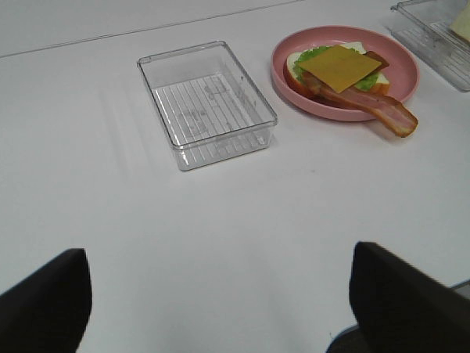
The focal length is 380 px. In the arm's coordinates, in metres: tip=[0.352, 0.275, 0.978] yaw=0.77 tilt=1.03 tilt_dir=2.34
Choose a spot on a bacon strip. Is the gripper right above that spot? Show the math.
Bacon strip: at (384, 107)
Going straight down, the gripper lands: below the picture
Offset right in the picture ≈ 0.214 m
Offset up in the picture ≈ 0.319 m
Picture right, in the arm's axes = (cos(yaw), sin(yaw)) = (cos(0.77), sin(0.77)) = (0.718, 0.696)
Picture up, in the arm's axes = (-sin(yaw), cos(yaw)) = (-0.696, 0.718)
Move = offset right × picture right + offset up × picture up = 0.214 × (0.718, 0.696) + 0.319 × (-0.696, 0.718) = (-0.068, 0.378) m
Target = tip + move = (0.352, 0.275) + (-0.068, 0.378) = (0.284, 0.653) m
Distance to move = √((-0.068)² + 0.378²) = 0.384 m
Lined up (within 0.02 m)? 0.384 ≥ 0.02, so no
